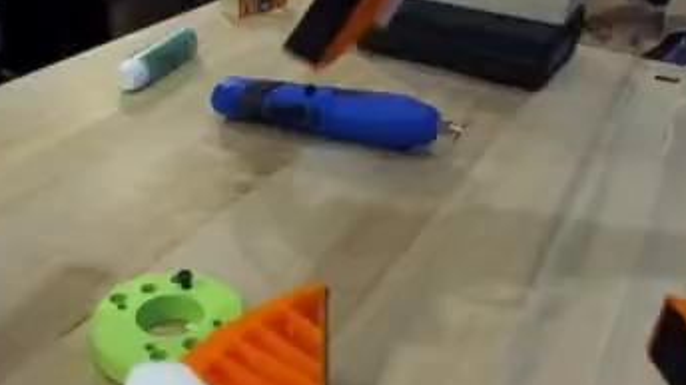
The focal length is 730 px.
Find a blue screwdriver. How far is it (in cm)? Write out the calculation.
Pixel: (379, 118)
Edge pixels: (212, 95), (461, 130)
Apparent span = √((461 − 212)² + (130 − 95)²) = 251 px
Real span ≈ 23.3 cm
Distance = focal length × real span ÷ apparent span = 730 × 23.3 ÷ 251 = 67.8 cm
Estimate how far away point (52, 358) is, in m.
0.41
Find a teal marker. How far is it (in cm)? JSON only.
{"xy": [172, 52], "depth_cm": 76.2}
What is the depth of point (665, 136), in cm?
70.0
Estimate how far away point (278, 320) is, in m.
0.17
